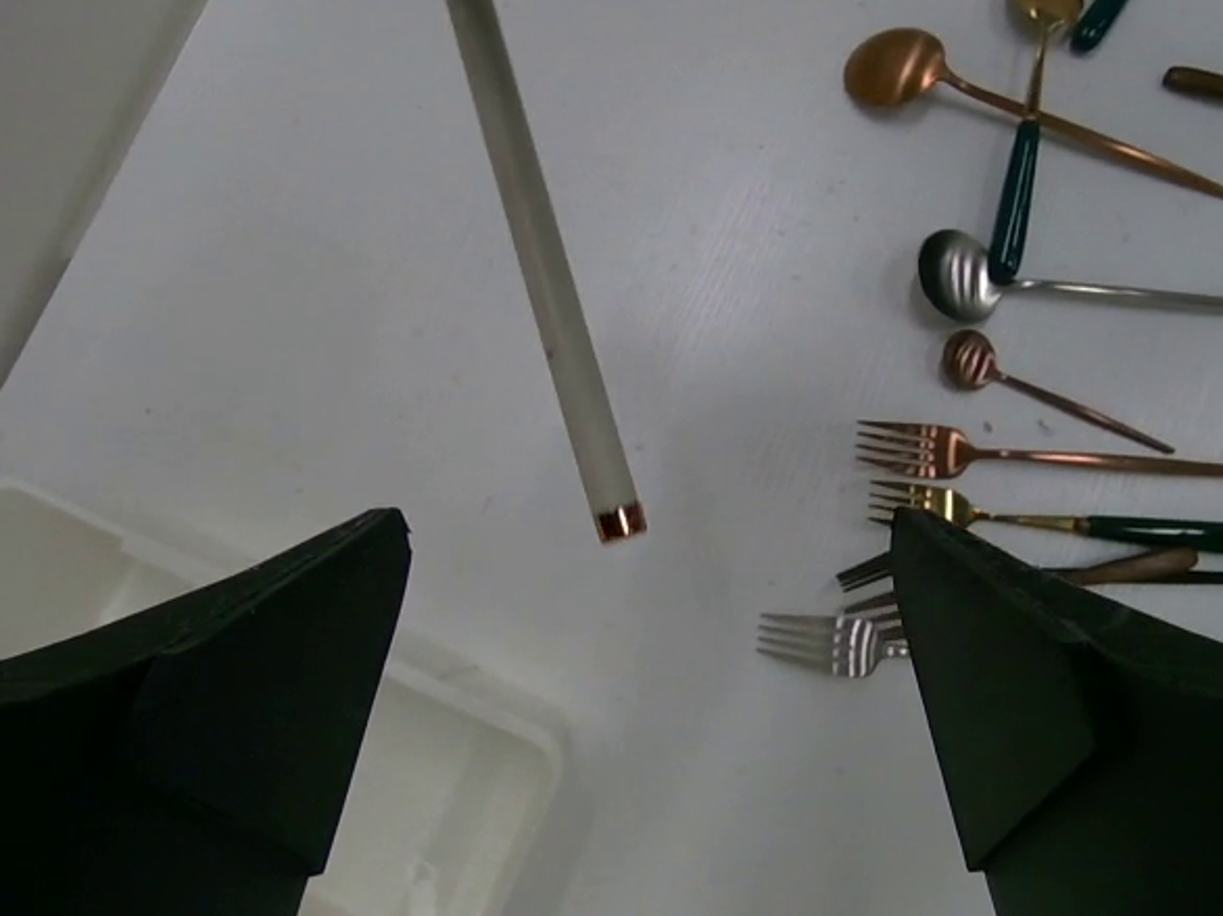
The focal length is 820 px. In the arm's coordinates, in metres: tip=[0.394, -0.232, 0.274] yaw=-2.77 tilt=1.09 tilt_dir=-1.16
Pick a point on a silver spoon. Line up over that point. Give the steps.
Silver spoon: at (956, 284)
Spot straight below the gripper: (704, 575)
Gap right in the image ≈ 0.127 m
Gap up in the image ≈ 0.137 m
Image right, in the arm's axes = (cos(yaw), sin(yaw)) = (cos(-2.77), sin(-2.77)) = (-0.932, -0.363)
Image up, in the arm's axes = (-sin(yaw), cos(yaw)) = (0.363, -0.932)
Move = gap right × image right + gap up × image up = 0.127 × (-0.932, -0.363) + 0.137 × (0.363, -0.932) = (-0.069, -0.174) m
New position = tip + move = (0.394, -0.232) + (-0.069, -0.174) = (0.325, -0.406) m
Length of the move = √((-0.069)² + (-0.174)²) = 0.187 m
Already lined up (within 0.02 m)? 0.187 ≥ 0.02, so no
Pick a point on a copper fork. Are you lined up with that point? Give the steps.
Copper fork: at (910, 447)
Spot straight below the gripper: (704, 575)
Gap right in the image ≈ 0.102 m
Gap up in the image ≈ 0.061 m
Image right, in the arm's axes = (cos(yaw), sin(yaw)) = (cos(-2.77), sin(-2.77)) = (-0.932, -0.363)
Image up, in the arm's axes = (-sin(yaw), cos(yaw)) = (0.363, -0.932)
Move = gap right × image right + gap up × image up = 0.102 × (-0.932, -0.363) + 0.061 × (0.363, -0.932) = (-0.073, -0.094) m
New position = tip + move = (0.394, -0.232) + (-0.073, -0.094) = (0.321, -0.326) m
Length of the move = √((-0.073)² + (-0.094)²) = 0.119 m
Lined up (within 0.02 m)? 0.119 ≥ 0.02, so no
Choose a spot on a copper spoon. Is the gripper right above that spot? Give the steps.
Copper spoon: at (971, 368)
Spot straight below the gripper: (704, 575)
Gap right in the image ≈ 0.133 m
Gap up in the image ≈ 0.098 m
Image right, in the arm's axes = (cos(yaw), sin(yaw)) = (cos(-2.77), sin(-2.77)) = (-0.932, -0.363)
Image up, in the arm's axes = (-sin(yaw), cos(yaw)) = (0.363, -0.932)
Move = gap right × image right + gap up × image up = 0.133 × (-0.932, -0.363) + 0.098 × (0.363, -0.932) = (-0.088, -0.140) m
New position = tip + move = (0.394, -0.232) + (-0.088, -0.140) = (0.306, -0.372) m
Length of the move = √((-0.088)² + (-0.140)²) = 0.165 m
Lined up (within 0.02 m)? 0.165 ≥ 0.02, so no
